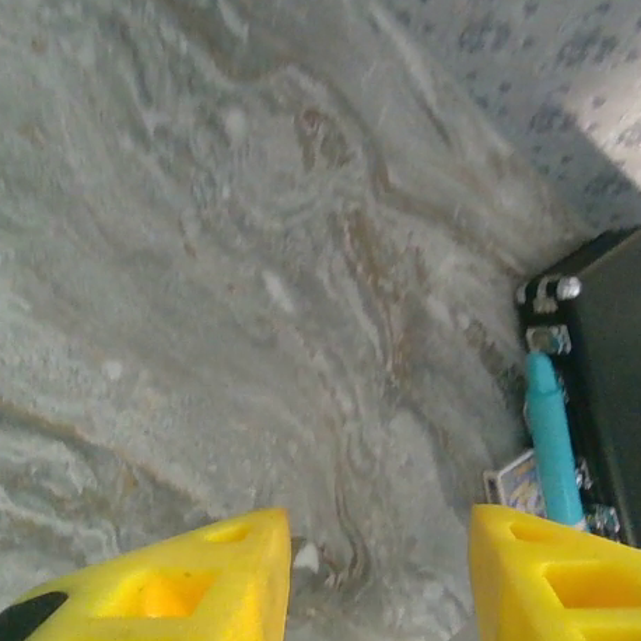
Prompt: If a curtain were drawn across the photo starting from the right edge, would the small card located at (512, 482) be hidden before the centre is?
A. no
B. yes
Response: B

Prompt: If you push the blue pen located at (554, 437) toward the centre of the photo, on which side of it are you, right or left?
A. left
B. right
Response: B

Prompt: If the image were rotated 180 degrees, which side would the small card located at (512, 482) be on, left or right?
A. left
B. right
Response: A

